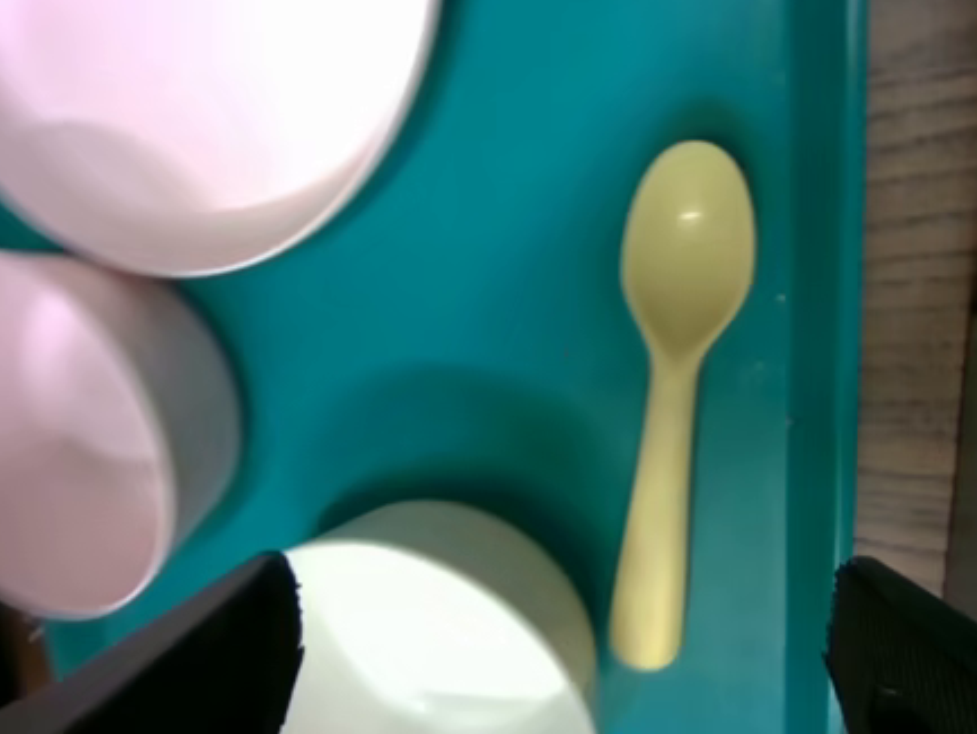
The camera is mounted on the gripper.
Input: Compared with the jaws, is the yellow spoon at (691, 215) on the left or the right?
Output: right
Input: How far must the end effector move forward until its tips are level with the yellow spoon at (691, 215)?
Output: 10.7 centimeters
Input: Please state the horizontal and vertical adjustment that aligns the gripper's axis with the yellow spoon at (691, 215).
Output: right: 3.2 centimeters / up: 2.0 centimeters
